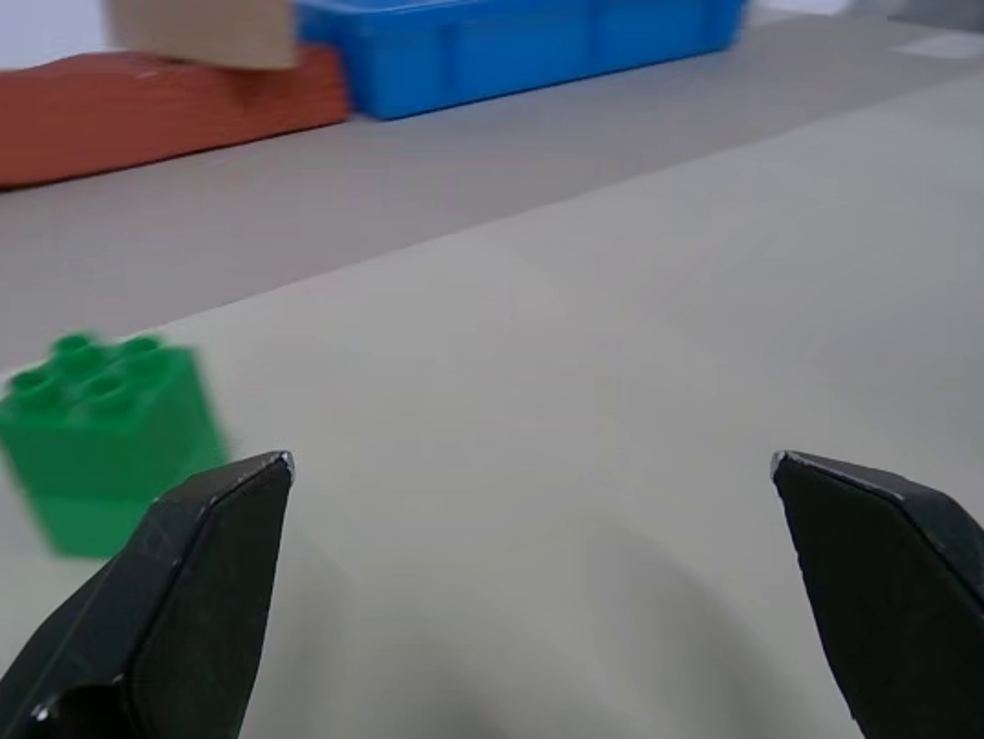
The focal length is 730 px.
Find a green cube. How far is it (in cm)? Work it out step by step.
Pixel: (105, 425)
Edge pixels: (19, 483), (200, 384)
Span in the image = √((200 - 19)² + (483 - 384)²) = 206 px
Physical span ≈ 4.2 cm
Distance = focal length · physical span / span in the image = 730 · 4.2 / 206 = 14.9 cm
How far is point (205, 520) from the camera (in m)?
0.074
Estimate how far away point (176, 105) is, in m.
0.382
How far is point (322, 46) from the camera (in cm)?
40.8
